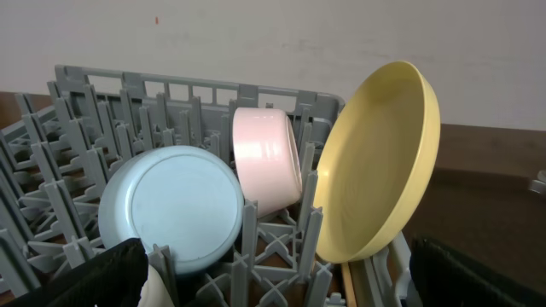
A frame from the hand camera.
Along the approach vector, what's the offset from the TCP to the yellow plate at (378, 158)?
157 millimetres
The yellow plate at (378, 158): left or right of the hand?
right
